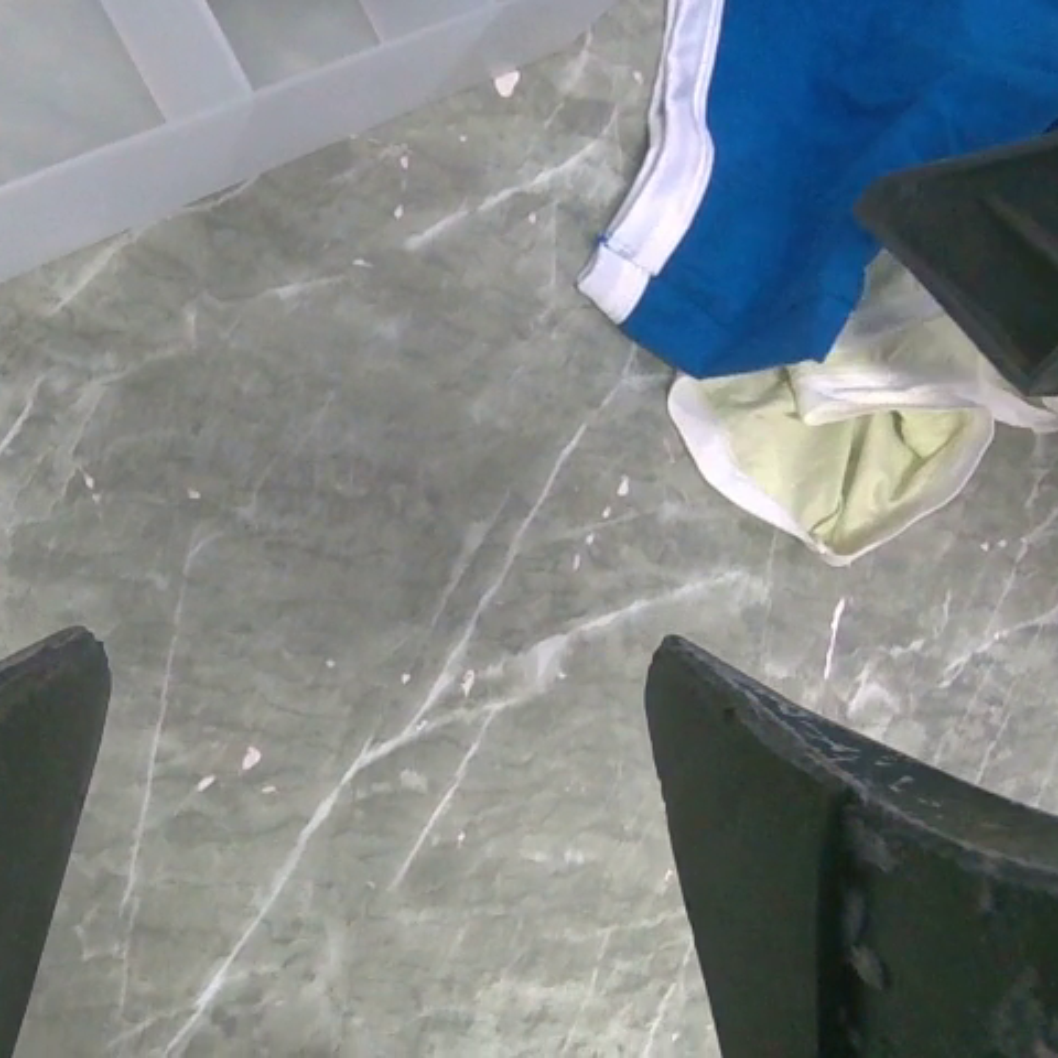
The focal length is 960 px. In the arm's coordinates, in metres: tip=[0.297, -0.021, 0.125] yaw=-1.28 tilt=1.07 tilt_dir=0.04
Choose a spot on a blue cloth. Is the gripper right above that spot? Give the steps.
Blue cloth: at (862, 87)
Spot straight below the gripper: (208, 650)
Error right in the picture: about 0.195 m
Error up in the picture: about 0.183 m
Picture right, in the arm's axes = (cos(yaw), sin(yaw)) = (cos(-1.28), sin(-1.28)) = (0.287, -0.958)
Picture up, in the arm's axes = (-sin(yaw), cos(yaw)) = (0.958, 0.287)
Move = error right * picture right + error up * picture up = 0.195 * (0.287, -0.958) + 0.183 * (0.958, 0.287) = (0.231, -0.134) m
Target = tip + move = (0.297, -0.021) + (0.231, -0.134) = (0.528, -0.155) m
Length of the move = sqrt(0.231^2 + (-0.134)^2) = 0.267 m
Lined up (within 0.02 m)? 0.267 >= 0.02, so no
